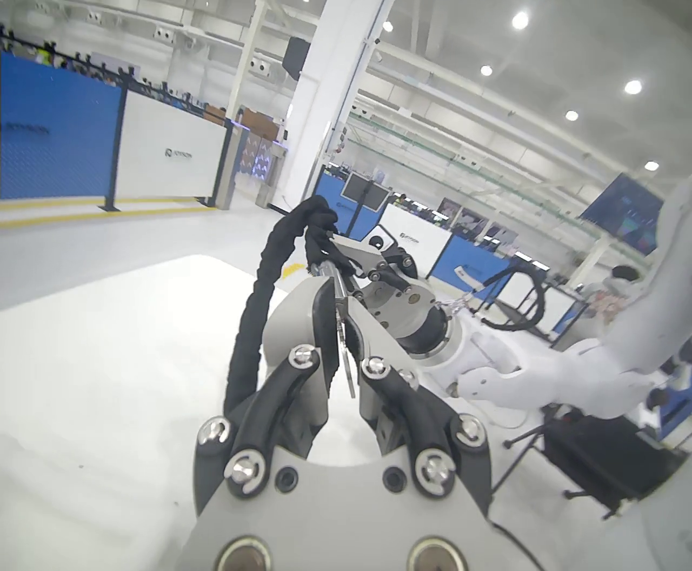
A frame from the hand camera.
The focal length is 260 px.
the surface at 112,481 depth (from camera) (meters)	0.22
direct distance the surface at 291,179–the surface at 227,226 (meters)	1.73
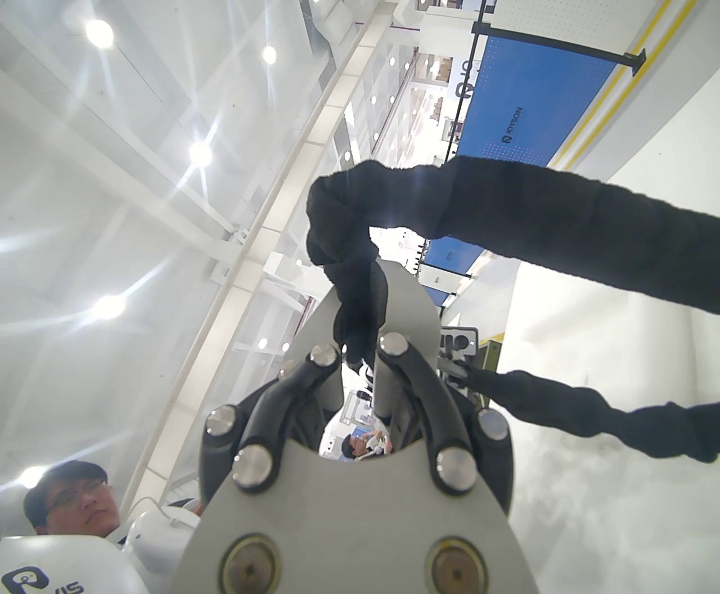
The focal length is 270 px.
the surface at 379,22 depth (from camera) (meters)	6.65
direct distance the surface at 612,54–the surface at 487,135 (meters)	1.01
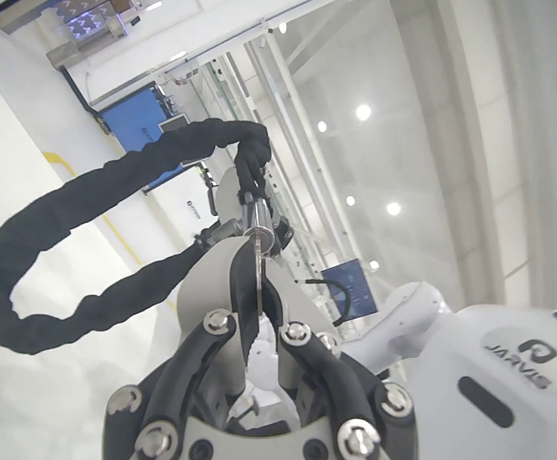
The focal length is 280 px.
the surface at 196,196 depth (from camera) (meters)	4.38
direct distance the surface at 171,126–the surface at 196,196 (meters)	2.16
